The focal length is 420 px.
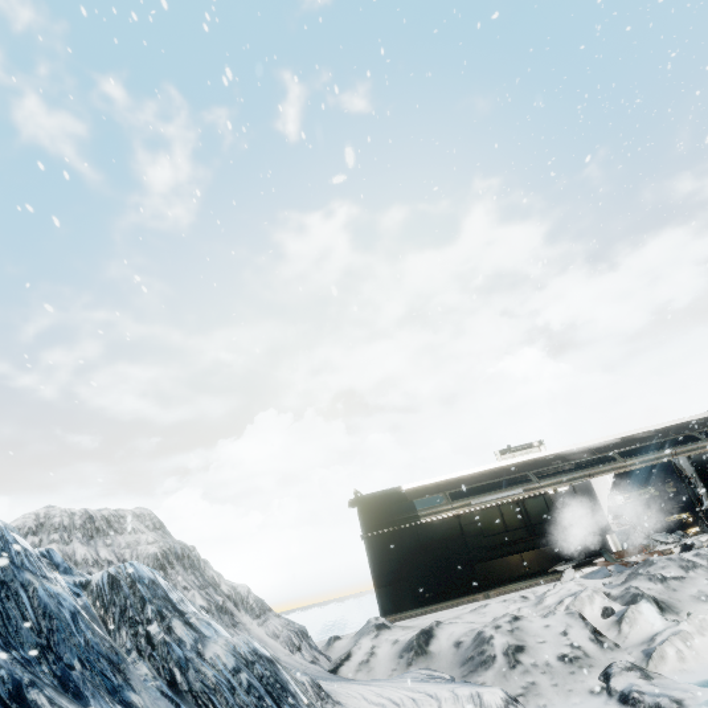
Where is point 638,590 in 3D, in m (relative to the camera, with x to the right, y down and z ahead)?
(6.90, 5.83, 9.96)

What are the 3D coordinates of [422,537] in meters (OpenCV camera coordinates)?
(2.55, 6.96, 15.31)

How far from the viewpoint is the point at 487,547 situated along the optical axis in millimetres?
15075

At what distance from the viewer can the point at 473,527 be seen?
1539 cm

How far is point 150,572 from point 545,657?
796cm

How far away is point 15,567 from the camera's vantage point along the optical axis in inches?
220

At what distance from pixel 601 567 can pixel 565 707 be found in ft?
25.5

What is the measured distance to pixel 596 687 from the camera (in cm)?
733

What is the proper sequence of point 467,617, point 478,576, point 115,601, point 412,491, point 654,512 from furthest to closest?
point 654,512, point 412,491, point 478,576, point 467,617, point 115,601

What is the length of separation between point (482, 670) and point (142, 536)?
839 cm

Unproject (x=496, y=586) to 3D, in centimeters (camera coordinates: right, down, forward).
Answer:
(501, 829, 1437)

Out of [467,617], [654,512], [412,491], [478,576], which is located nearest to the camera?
[467,617]

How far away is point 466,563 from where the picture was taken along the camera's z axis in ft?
48.8

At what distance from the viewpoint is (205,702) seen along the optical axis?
15.6ft

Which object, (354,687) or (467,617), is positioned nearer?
(354,687)

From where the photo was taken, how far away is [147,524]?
35.1ft

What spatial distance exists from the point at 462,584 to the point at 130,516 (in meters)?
11.2

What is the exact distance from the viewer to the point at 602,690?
7237 millimetres

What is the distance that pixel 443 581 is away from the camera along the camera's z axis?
14634 millimetres

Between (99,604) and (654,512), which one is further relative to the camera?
(654,512)

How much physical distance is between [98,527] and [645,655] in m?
12.1

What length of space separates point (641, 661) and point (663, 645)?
20.7 inches

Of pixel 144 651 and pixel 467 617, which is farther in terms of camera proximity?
pixel 467 617
